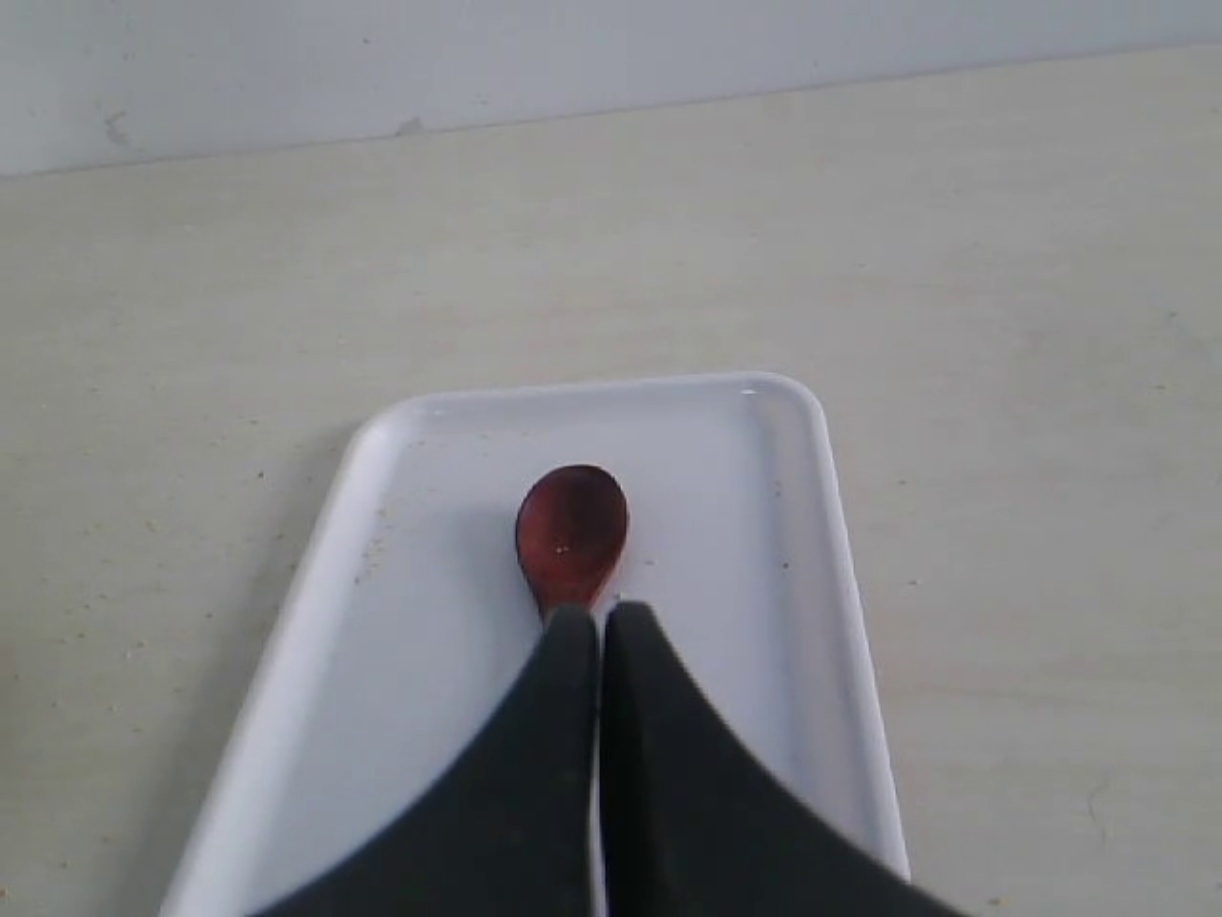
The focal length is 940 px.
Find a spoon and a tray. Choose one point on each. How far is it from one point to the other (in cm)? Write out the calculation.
Spoon: pixel (569, 533), depth ≈ 33.4 cm
Tray: pixel (405, 631), depth ≈ 32.4 cm
Difference across the image ≈ 6.5 cm
Depth difference = 33.4 - 32.4 = 1.0 cm
Distance = √(difference across the image² + depth difference²) = √(6.5² + 1.0²) = 6.6 cm
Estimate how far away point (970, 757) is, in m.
0.26
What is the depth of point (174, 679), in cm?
32.4
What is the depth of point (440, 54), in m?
0.63
